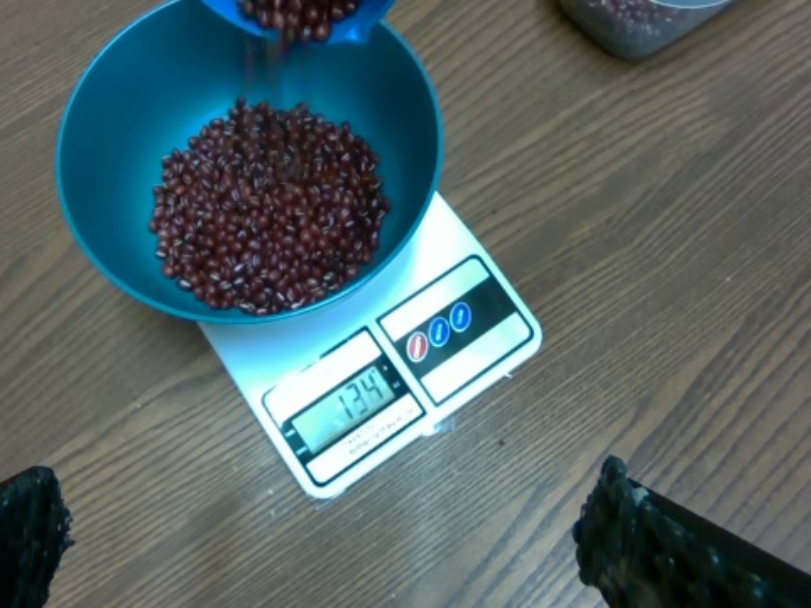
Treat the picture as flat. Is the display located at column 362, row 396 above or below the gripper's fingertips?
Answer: The display located at column 362, row 396 appears above the gripper's fingertips in the picture.
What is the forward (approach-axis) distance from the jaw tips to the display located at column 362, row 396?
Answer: Something like 0.168 m.
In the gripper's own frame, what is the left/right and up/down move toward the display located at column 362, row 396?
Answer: To center the display located at column 362, row 396 on the tool axis, the gripper moves 0.015 m right and 0.098 m down.
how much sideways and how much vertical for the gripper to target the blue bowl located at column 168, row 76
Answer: 0.086 m left and 0.054 m up, then it's aligned.
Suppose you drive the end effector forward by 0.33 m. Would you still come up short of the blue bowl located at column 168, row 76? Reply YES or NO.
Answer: NO
